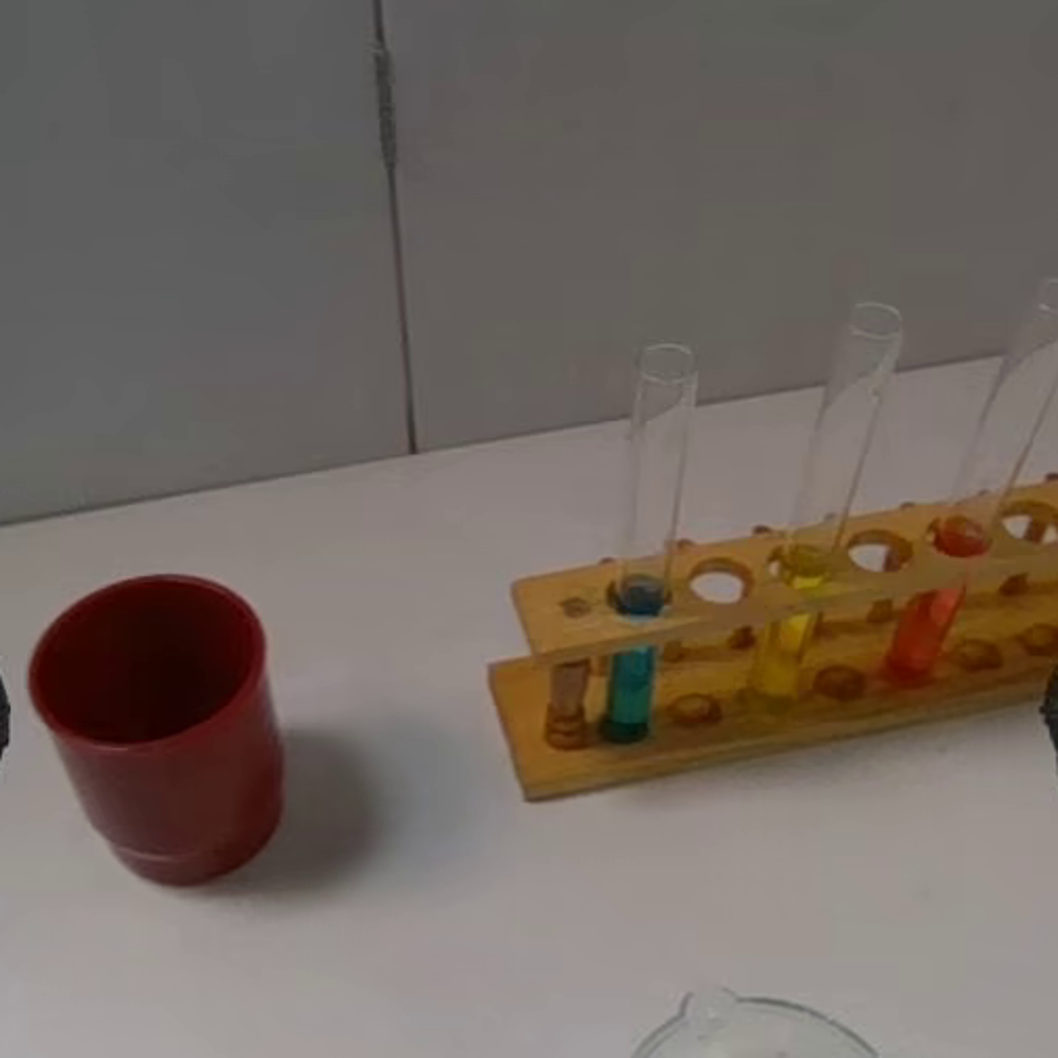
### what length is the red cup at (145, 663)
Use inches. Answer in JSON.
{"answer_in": 4.4}

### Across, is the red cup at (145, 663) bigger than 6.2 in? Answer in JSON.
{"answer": false}

